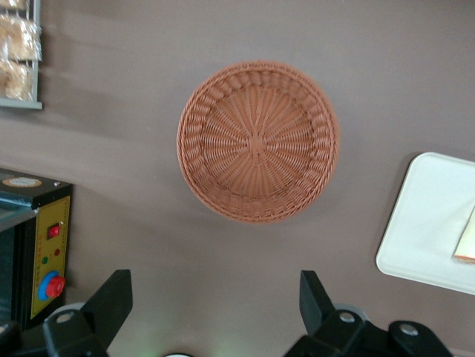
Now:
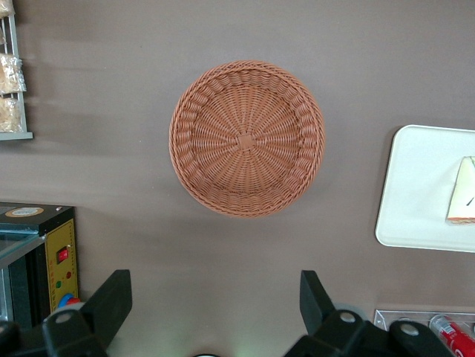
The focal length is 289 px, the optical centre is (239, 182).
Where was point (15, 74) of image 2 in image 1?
[32, 41]
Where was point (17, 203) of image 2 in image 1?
[16, 172]
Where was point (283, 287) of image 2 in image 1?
[272, 299]
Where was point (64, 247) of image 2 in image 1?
[57, 223]
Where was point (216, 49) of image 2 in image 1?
[240, 45]
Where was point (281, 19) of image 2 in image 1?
[312, 24]
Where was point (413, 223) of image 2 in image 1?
[416, 255]
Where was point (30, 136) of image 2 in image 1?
[40, 107]
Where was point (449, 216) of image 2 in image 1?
[456, 253]
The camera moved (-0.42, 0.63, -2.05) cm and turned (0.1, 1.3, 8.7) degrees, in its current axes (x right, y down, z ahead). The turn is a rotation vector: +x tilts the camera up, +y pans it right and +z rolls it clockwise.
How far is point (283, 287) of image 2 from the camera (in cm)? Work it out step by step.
In image 1: (272, 299)
Lens distortion: small
Without the rotation = (272, 299) rotated by (-0.1, -1.3, -8.7) degrees = (283, 293)
Shift in y = 293 - 287 = 6 px, too small to triangulate
Depth ≈ 66.8 cm
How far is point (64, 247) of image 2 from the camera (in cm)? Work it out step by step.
In image 1: (57, 223)
Lens distortion: small
Without the rotation = (57, 223) rotated by (-0.1, -1.3, -8.7) degrees = (56, 252)
Shift in x = 56 - 64 = -8 px, too small to triangulate
Depth ≈ 58.8 cm
